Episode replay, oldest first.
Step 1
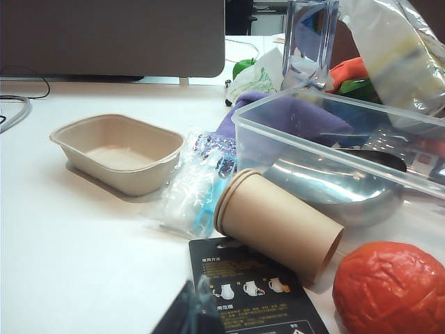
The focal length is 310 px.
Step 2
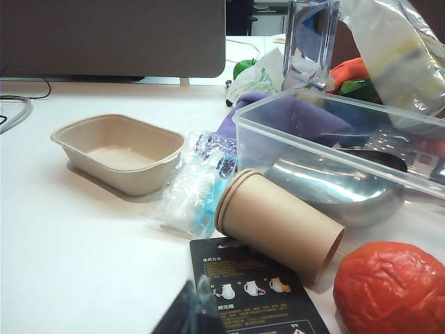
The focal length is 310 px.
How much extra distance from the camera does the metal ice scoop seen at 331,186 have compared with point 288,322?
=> Roughly 4.3 cm.
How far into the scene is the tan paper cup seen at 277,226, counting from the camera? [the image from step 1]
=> Roughly 26.5 cm.
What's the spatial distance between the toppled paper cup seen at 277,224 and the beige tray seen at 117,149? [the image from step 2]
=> Roughly 31.8 cm.
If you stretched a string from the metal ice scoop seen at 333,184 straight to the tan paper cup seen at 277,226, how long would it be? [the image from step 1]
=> Roughly 6.3 cm.
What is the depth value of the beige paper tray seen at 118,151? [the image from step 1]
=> Roughly 48.3 cm.
